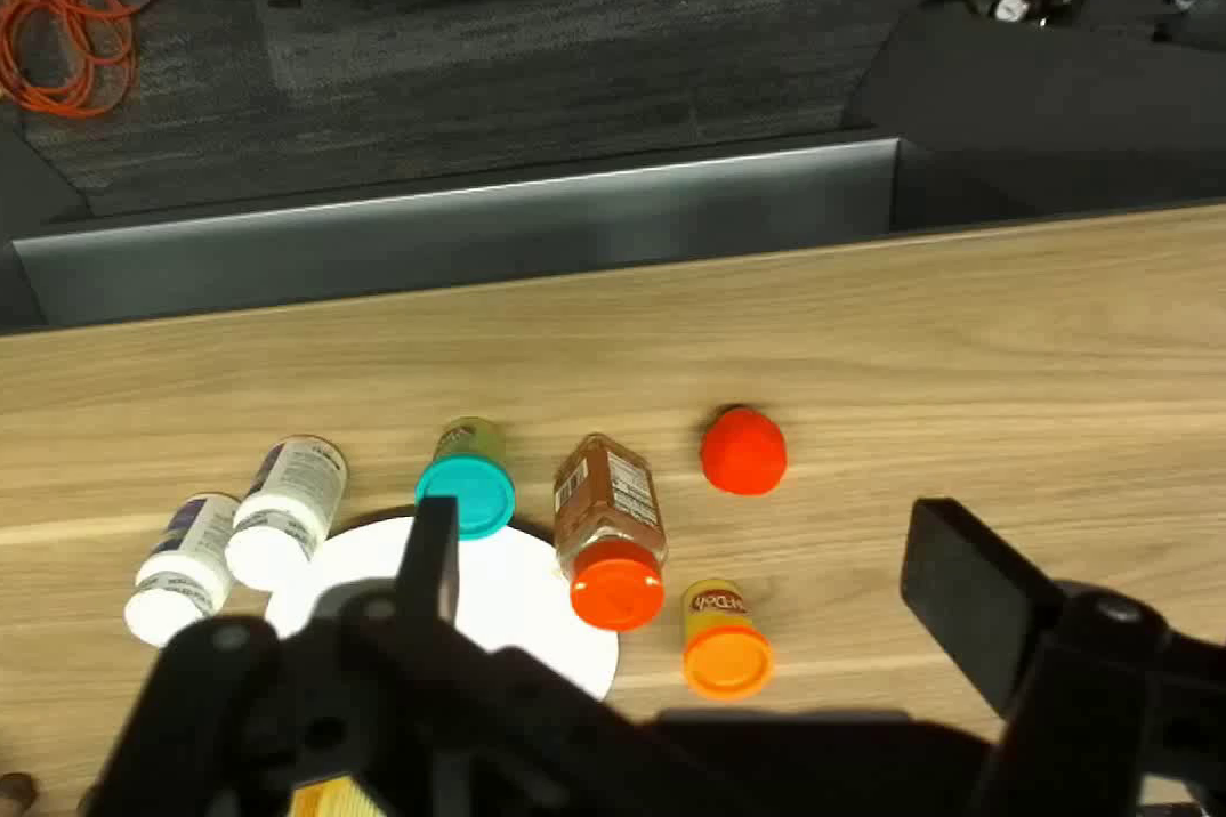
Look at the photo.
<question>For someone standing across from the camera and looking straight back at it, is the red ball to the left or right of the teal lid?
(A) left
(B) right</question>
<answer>(A)</answer>
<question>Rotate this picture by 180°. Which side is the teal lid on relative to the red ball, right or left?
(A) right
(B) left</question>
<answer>(A)</answer>
